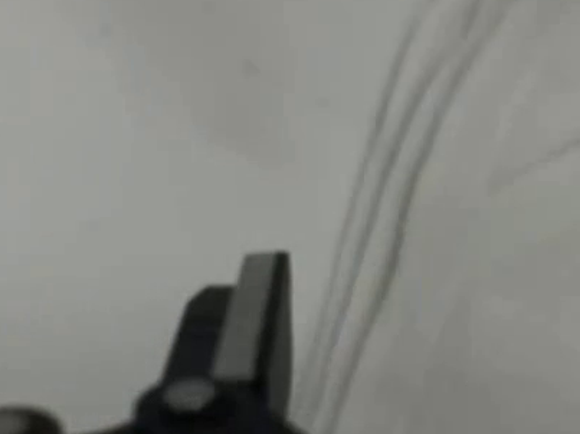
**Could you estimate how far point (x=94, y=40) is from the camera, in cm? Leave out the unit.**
17.9

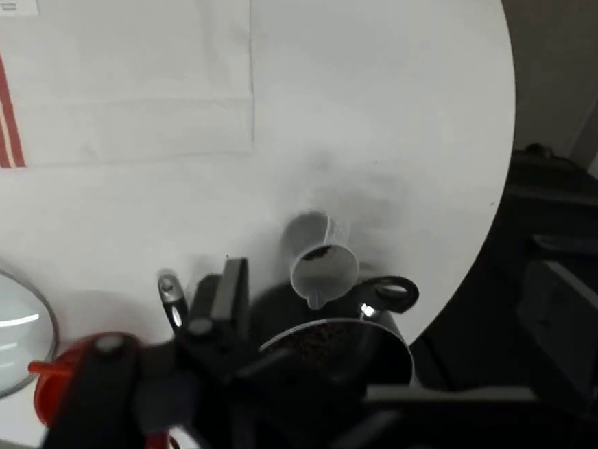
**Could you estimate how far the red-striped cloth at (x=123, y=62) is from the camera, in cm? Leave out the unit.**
50.1

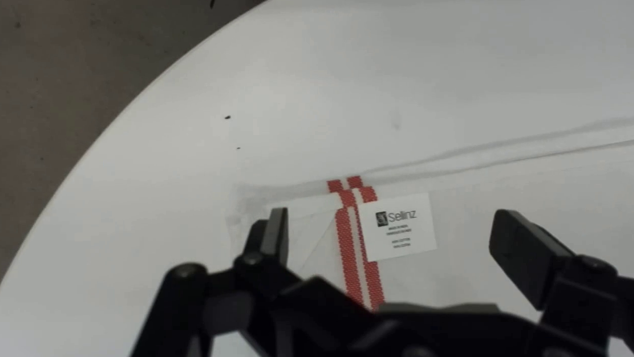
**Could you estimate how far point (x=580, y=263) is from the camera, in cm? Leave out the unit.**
11.5

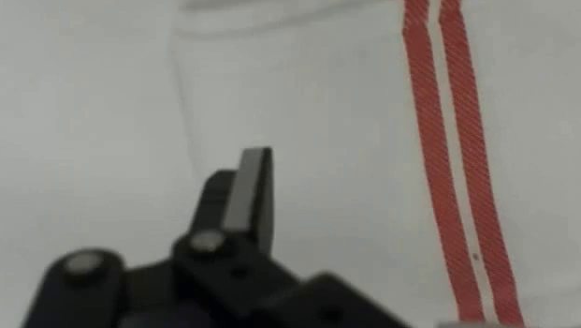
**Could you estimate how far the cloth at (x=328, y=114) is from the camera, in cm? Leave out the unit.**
25.0

